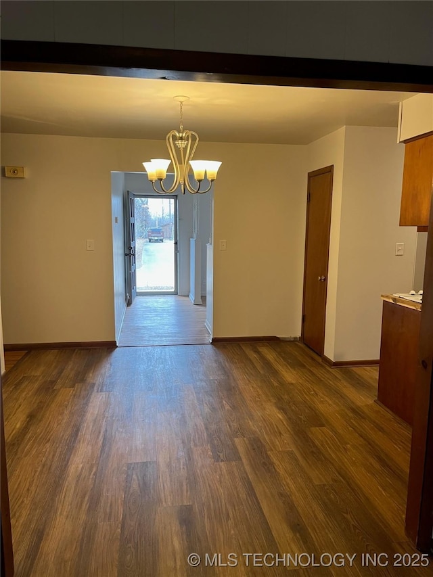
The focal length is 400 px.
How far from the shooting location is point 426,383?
1759 mm

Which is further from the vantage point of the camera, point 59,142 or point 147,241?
point 147,241

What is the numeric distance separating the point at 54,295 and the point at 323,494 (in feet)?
11.8

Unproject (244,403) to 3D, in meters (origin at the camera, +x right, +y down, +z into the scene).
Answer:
(0.23, 0.95, 3.31)

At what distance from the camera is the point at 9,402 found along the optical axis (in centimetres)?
327

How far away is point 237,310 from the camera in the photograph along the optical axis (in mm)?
4961

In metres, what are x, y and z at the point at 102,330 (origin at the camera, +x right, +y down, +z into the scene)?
(-1.35, 0.50, 4.78)

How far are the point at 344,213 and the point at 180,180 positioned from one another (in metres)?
1.67

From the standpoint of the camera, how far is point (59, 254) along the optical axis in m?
4.58

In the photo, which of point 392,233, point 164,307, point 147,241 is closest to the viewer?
point 392,233

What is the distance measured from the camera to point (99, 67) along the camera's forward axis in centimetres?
135

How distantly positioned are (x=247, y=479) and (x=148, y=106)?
277cm

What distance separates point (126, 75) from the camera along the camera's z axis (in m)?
1.41

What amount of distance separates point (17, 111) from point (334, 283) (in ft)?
10.8

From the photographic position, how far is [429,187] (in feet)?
9.08

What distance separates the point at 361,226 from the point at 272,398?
1921mm

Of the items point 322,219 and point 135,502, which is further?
point 322,219

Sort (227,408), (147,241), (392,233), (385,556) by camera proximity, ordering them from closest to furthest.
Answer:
(385,556) → (227,408) → (392,233) → (147,241)

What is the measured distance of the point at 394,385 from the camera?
3164 millimetres

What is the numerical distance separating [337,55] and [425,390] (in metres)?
1.40

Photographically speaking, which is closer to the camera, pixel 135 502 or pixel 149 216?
pixel 135 502

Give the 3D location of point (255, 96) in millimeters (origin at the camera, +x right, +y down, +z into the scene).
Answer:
(275, -1360, 2850)

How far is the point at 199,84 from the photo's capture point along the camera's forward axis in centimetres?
261
